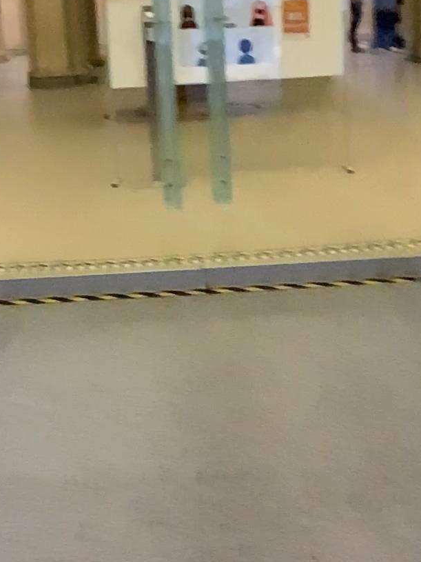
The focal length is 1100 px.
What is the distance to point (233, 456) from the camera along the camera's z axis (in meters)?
3.40

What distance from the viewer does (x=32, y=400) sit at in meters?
3.93

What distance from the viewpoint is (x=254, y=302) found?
16.1ft

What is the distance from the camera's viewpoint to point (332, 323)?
459 centimetres

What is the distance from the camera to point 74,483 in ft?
10.7

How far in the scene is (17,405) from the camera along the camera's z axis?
153 inches

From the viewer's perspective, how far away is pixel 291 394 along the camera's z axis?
12.7 ft
